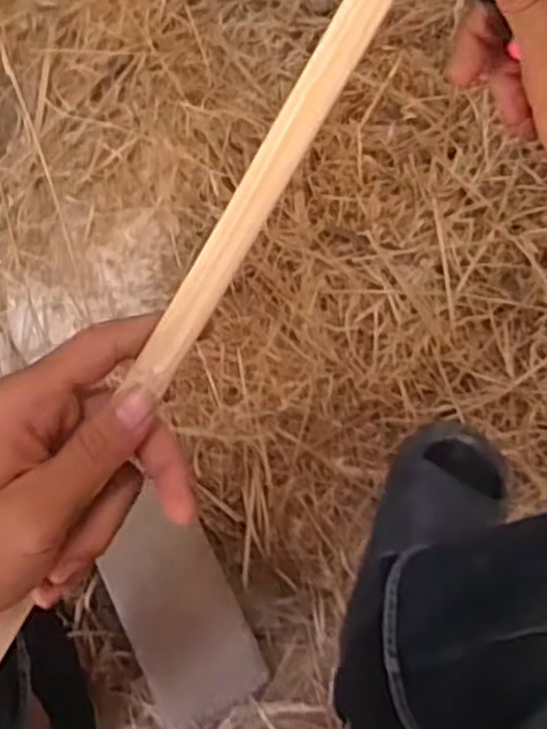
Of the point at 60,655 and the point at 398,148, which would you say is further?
the point at 398,148

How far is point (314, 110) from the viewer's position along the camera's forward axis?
0.962ft

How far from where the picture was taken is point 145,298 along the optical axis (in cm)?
90.6

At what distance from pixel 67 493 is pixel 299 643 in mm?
595

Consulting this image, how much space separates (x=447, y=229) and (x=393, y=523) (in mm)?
325

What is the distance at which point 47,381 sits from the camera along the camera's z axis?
297 millimetres

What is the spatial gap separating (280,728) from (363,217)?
53.1cm

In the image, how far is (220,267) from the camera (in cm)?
30.6

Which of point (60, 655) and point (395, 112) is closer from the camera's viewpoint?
point (60, 655)

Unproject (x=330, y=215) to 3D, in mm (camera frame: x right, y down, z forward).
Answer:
(65, -179, 892)

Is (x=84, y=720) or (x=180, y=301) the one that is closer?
(x=180, y=301)

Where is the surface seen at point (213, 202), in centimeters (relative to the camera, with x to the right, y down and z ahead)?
(-7.5, -20.3, 92.0)

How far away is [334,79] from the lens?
29.1 cm

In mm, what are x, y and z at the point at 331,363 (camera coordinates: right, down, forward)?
(60, -7, 860)

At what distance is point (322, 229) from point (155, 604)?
438 millimetres

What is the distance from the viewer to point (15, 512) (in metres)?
0.28

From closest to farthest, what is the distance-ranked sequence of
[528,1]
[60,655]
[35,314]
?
1. [528,1]
2. [60,655]
3. [35,314]

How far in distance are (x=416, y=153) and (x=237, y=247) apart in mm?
656

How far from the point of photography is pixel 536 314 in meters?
0.89

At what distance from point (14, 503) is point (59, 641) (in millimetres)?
499

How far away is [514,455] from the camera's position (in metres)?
0.86

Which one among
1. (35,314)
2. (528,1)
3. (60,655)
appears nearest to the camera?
(528,1)

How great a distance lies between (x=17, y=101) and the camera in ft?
2.94
